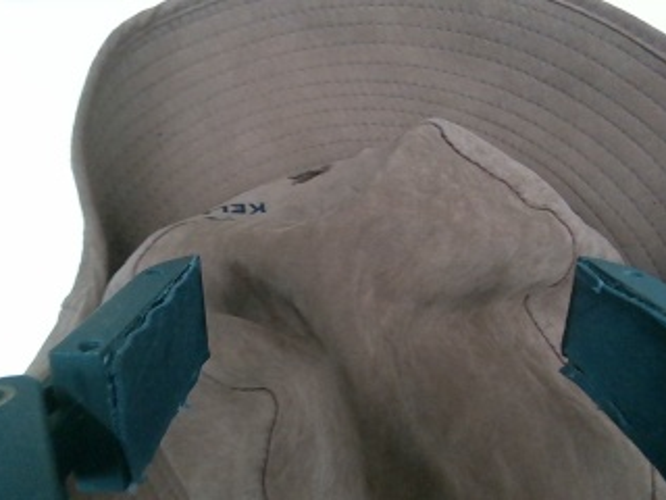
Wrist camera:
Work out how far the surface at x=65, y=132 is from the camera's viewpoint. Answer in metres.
0.238 m
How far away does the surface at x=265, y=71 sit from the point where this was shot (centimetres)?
22.9 cm
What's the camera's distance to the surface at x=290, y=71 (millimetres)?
231 mm
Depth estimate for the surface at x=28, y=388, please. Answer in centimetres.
6.1 cm
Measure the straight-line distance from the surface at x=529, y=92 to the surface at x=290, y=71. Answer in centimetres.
11.8 cm
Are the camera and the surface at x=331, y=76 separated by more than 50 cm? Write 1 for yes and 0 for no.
0
